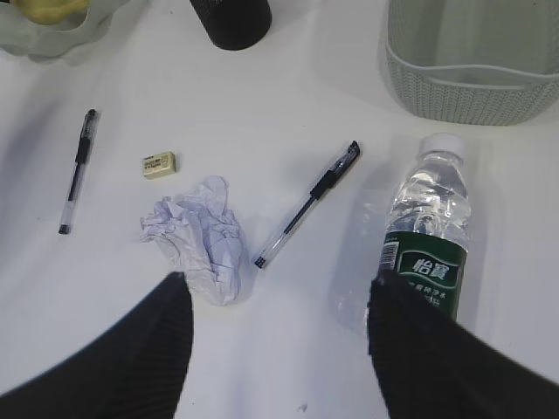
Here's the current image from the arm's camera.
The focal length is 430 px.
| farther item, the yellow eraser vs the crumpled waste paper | the yellow eraser |
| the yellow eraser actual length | 3.5 centimeters |
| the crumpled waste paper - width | 7.3 centimeters |
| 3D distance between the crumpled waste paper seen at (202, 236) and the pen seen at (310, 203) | 10.5 centimeters |
